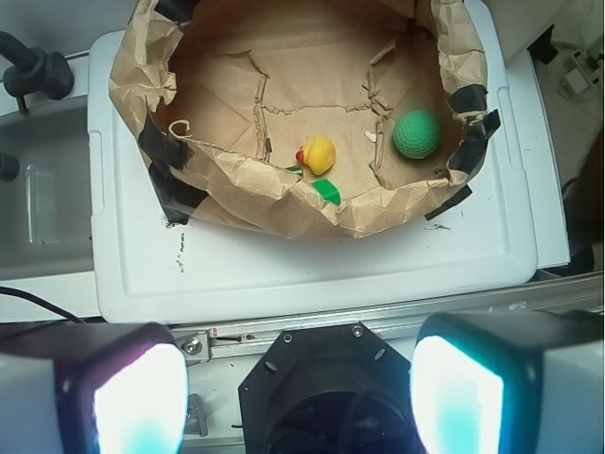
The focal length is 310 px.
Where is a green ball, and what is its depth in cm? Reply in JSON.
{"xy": [417, 134], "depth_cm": 25.8}
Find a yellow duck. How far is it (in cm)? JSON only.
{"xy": [318, 155], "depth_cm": 27.4}
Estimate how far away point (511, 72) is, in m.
0.30
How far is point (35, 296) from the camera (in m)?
0.29
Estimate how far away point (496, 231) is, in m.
0.29
